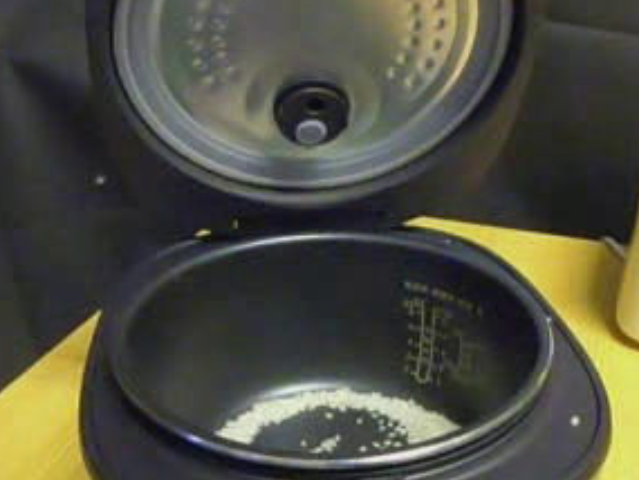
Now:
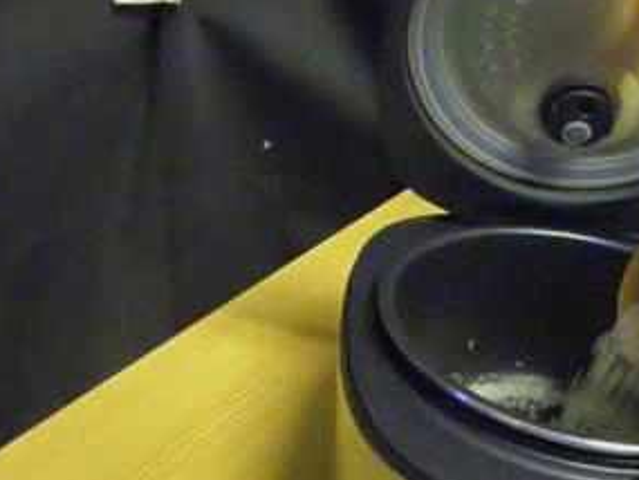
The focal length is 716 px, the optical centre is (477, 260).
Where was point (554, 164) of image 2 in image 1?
[301, 166]
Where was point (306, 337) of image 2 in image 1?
hidden
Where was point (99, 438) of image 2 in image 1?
out of view
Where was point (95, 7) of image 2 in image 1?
out of view
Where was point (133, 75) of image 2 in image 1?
out of view
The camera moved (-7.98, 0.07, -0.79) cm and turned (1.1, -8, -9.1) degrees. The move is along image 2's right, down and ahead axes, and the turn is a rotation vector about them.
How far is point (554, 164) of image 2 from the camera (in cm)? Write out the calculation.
In image 1: (301, 166)
Lens distortion: too large to triangulate
Estimated depth ≈ 41.9 cm
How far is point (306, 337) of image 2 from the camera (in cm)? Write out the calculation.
In image 1: hidden, so can't triangulate
Estimated depth ≈ 55.0 cm
